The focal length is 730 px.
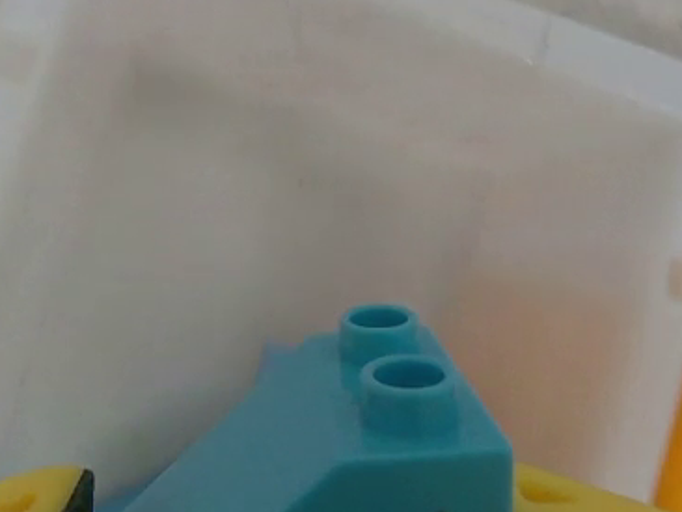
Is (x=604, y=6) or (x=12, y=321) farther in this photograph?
(x=604, y=6)

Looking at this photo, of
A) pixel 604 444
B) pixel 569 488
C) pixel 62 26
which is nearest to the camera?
pixel 569 488

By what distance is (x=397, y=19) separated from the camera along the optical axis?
0.381 ft

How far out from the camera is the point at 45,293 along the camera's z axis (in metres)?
0.17

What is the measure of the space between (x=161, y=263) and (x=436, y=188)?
0.07 m

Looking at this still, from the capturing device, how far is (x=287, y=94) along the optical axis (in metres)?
0.18

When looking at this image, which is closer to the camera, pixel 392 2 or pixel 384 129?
pixel 392 2

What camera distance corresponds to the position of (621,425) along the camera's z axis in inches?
4.95

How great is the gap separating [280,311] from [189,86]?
61 millimetres

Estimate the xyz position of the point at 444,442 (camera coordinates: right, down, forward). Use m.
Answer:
(0.010, 0.018, 0.075)

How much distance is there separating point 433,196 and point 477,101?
58 mm

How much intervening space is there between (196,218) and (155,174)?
0.049 feet

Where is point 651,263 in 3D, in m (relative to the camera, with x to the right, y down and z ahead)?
(0.051, 0.001, 0.127)

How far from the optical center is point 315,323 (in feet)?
0.62

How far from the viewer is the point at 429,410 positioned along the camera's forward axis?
7.6 centimetres

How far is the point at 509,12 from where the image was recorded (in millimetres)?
118

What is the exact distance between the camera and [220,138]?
181mm
